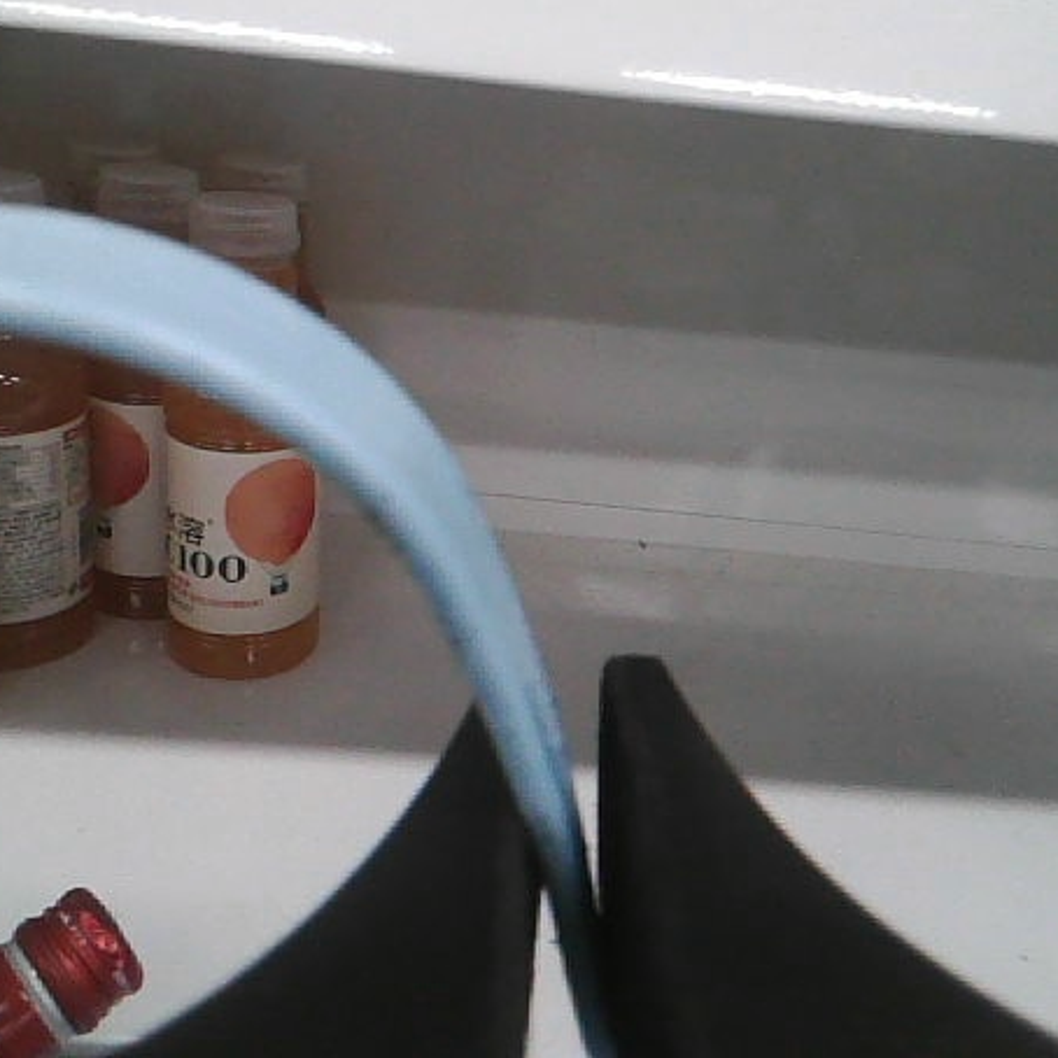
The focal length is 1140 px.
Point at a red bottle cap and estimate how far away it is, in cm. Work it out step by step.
Position in the image: (78, 951)
Edge pixels: (49, 910), (114, 1004)
Size in pixels = √((114 - 49)² + (1004 - 910)²) = 114 px
Physical size ≈ 2.7 cm
Depth = focal length · physical size / size in pixels = 1140 · 2.7 / 114 = 27.0 cm
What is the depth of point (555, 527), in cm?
61.6
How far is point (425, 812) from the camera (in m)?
0.085
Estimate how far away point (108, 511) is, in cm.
47.3
